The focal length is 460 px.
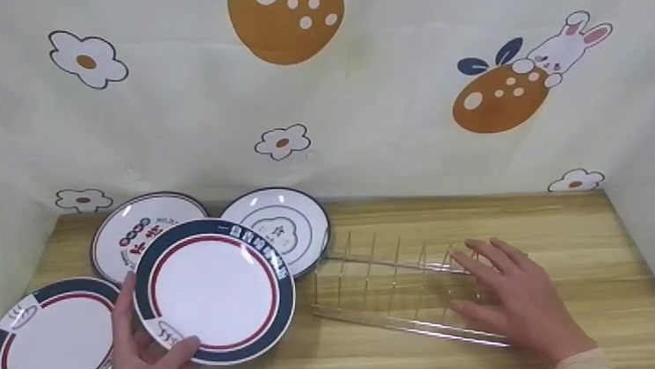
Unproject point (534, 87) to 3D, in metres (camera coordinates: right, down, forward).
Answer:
(0.283, -0.132, 0.630)

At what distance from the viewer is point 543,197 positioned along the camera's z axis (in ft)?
2.74

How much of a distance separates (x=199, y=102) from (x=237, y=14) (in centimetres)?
15.5

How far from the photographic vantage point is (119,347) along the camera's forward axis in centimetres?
48.3

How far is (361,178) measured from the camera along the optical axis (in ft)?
2.64

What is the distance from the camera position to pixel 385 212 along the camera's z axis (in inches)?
32.17

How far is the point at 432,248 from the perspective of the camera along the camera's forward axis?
74.8 centimetres

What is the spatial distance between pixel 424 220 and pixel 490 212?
11.9 cm

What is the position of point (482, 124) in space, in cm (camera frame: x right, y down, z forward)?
(23.0, -8.9, 68.5)

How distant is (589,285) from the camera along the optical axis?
70.4 cm

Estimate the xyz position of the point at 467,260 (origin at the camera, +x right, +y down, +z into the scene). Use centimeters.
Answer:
(19.2, 10.4, 62.0)

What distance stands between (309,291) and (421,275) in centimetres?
18.1

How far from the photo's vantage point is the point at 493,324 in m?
0.57

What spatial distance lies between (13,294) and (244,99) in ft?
1.54

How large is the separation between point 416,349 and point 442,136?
322 millimetres

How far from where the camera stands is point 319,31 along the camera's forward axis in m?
0.53

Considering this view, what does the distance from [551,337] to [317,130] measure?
0.43m

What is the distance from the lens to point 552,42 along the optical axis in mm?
571
